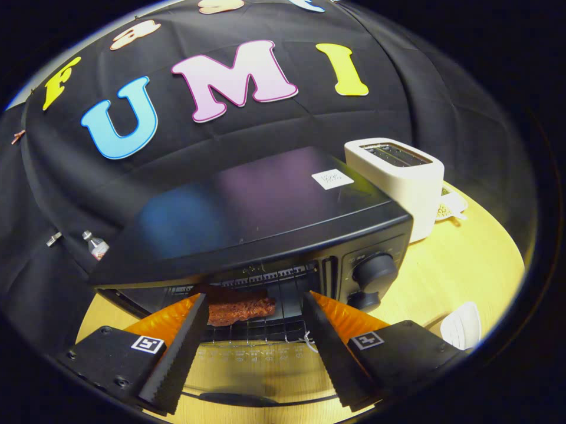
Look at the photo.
**Question:** How much distance lies between the black toaster oven at <259, 218> and the small bottle at <95, 244>, point to point?
**Answer:** 52.0 cm

**Question:** How much distance lies between point <332, 304> and the white slot toaster at <400, 179>, point to point?
**Answer:** 21.9 cm

**Question:** How much distance lies between point <266, 282> and point <226, 358>, point to point?
**Answer:** 14.9 cm

